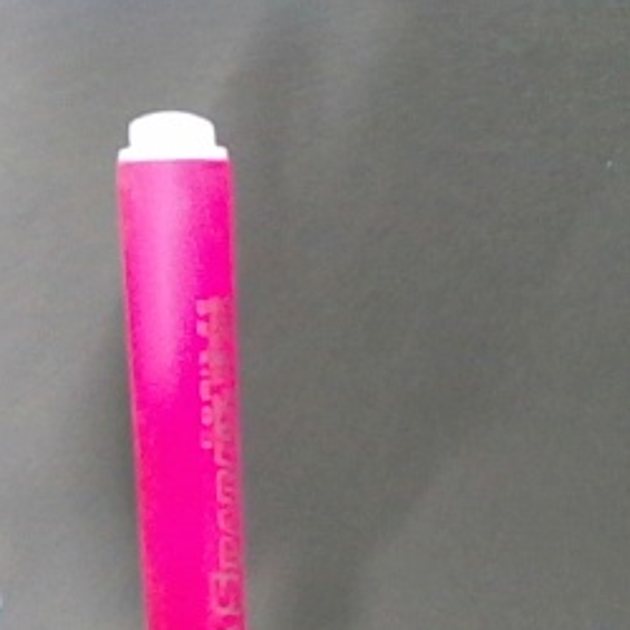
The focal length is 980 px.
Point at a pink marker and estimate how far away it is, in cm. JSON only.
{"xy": [175, 190], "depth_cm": 12.5}
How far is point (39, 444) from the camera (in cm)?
20.0
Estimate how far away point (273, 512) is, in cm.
21.1
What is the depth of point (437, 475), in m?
0.215
